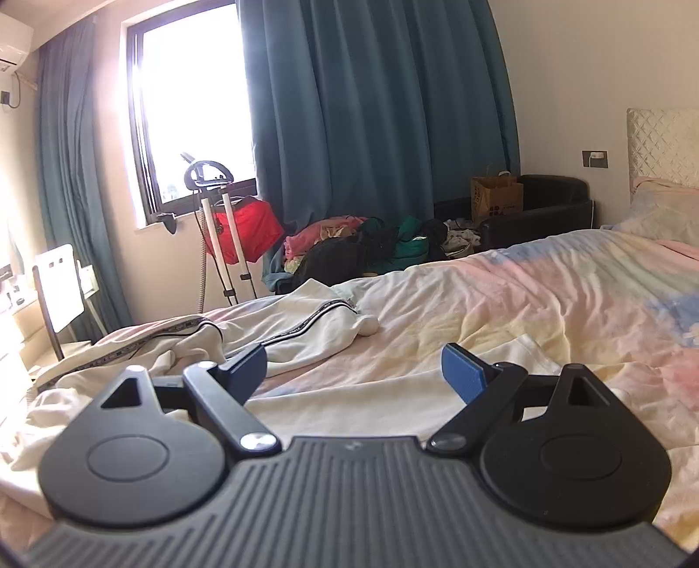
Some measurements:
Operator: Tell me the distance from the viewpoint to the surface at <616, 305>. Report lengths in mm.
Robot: 486 mm
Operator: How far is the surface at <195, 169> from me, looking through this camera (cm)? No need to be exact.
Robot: 110 cm
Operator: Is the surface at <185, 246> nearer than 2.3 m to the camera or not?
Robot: yes
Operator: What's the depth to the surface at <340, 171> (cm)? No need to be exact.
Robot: 167 cm
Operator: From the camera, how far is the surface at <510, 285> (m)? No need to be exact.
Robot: 0.63 m
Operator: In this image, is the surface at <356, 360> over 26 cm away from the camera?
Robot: yes
